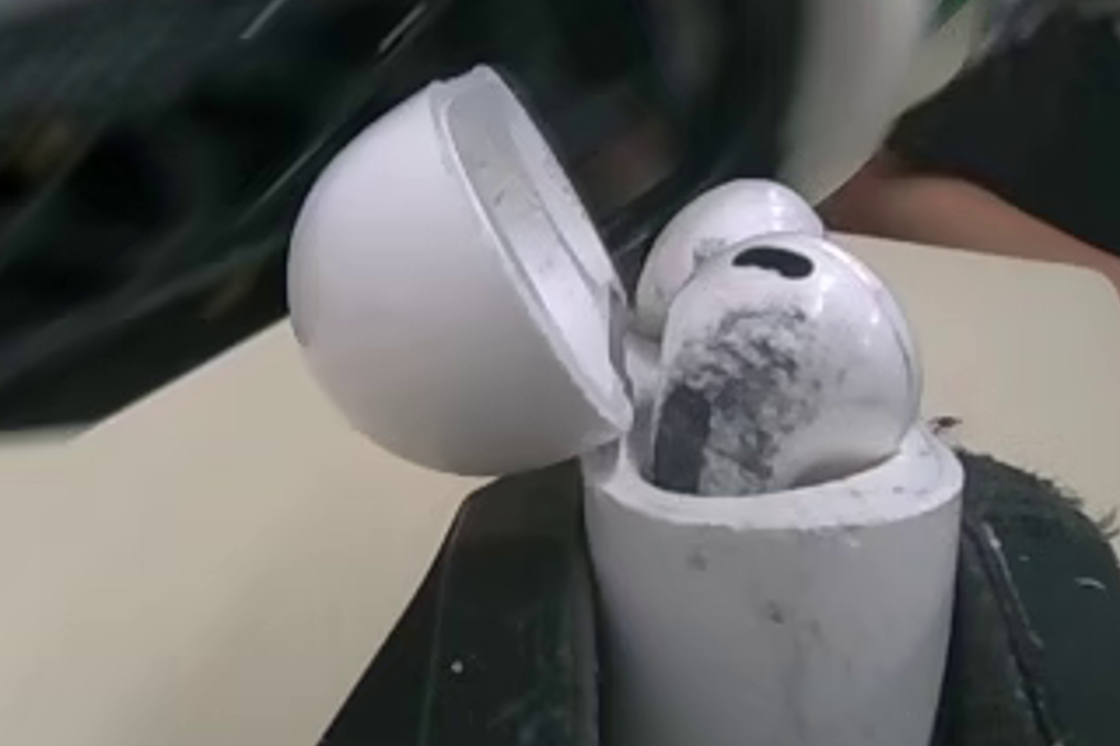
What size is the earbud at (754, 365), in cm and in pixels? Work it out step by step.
True size ≈ 1.4 cm
Edge pixels: (659, 365), (918, 365)
Apparent size = 918 − 659 = 259 px
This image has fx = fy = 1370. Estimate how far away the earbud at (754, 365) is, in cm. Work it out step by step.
Distance from the camera = focal length × true size / apparent size = 1370 × 1.4 / 259 = 7.4 cm
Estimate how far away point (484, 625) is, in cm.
7.1
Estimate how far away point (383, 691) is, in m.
0.068
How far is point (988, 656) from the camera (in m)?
0.069
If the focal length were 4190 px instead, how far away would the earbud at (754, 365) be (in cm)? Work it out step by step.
Distance from the camera = focal length × true size / apparent size = 4190 × 1.4 / 259 = 22.6 cm
